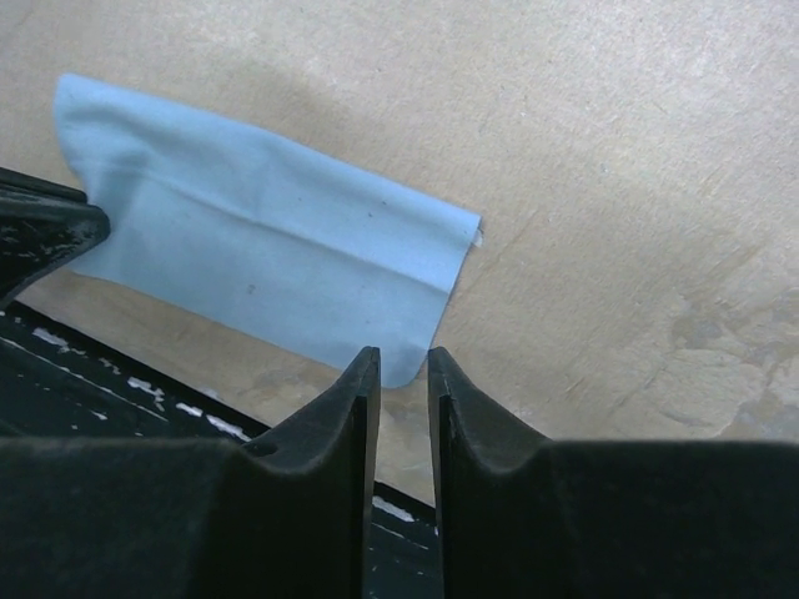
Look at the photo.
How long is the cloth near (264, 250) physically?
13.6 centimetres.
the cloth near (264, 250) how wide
6.8 centimetres.
